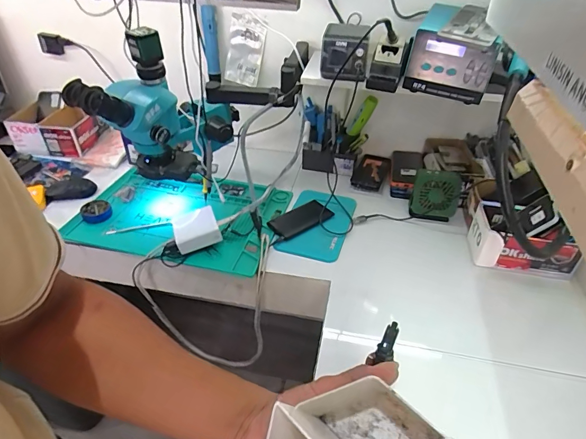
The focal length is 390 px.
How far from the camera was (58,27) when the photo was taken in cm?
98.8

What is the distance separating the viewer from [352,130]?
3.307 ft

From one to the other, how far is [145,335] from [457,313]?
2.108 ft

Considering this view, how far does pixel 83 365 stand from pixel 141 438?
3.702 feet

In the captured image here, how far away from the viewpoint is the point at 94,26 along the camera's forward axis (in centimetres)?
98.5

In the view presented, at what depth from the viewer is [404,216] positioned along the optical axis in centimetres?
88.8

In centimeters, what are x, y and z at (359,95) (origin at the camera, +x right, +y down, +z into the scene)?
(15.5, -28.6, 89.1)

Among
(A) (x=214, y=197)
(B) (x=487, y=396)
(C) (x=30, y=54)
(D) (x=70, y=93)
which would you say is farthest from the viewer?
(C) (x=30, y=54)

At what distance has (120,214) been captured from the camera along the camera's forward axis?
881 mm

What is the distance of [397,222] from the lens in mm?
869

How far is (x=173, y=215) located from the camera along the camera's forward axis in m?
0.862

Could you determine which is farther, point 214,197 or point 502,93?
point 214,197

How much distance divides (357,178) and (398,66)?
0.322 meters

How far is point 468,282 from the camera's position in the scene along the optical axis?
0.781m

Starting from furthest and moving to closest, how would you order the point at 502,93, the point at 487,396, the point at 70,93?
the point at 502,93 → the point at 70,93 → the point at 487,396

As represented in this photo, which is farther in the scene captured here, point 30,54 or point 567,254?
point 30,54

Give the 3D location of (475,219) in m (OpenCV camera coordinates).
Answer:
(0.379, 0.000, 0.794)

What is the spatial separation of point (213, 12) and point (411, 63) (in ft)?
1.501

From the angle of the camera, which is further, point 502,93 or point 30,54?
point 30,54

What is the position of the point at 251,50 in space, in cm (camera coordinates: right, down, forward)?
(-10.1, -41.2, 94.5)

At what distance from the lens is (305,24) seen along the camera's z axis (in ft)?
3.027

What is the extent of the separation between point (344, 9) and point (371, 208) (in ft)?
1.502

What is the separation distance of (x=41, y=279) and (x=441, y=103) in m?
0.834
